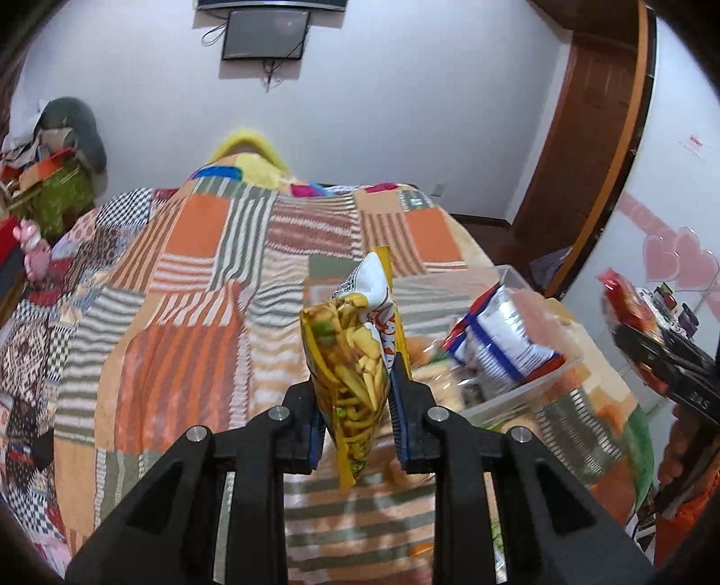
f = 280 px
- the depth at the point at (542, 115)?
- Looks like 1537 mm.
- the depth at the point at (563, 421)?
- Looks like 229 mm.
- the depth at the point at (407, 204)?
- Looks like 693 mm.
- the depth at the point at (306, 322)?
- Looks like 78 mm.
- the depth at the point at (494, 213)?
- Looks like 2153 mm.
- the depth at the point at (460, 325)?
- Looks like 256 mm.
